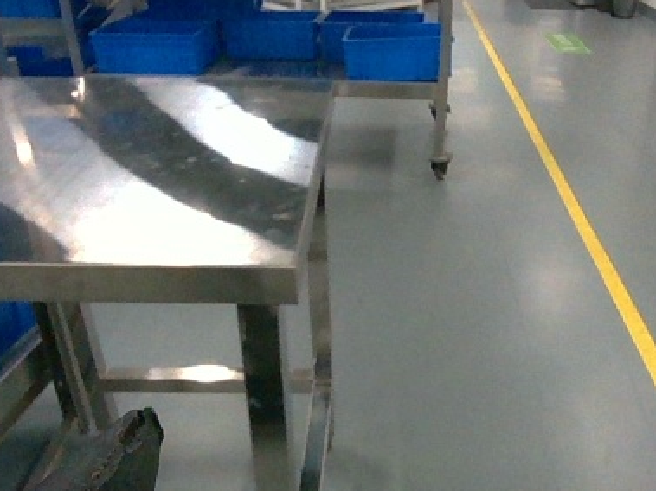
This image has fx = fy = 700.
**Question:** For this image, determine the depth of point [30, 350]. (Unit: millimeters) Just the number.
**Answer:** 1378

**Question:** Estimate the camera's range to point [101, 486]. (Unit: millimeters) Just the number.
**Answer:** 81

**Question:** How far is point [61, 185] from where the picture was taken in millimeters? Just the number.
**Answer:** 770

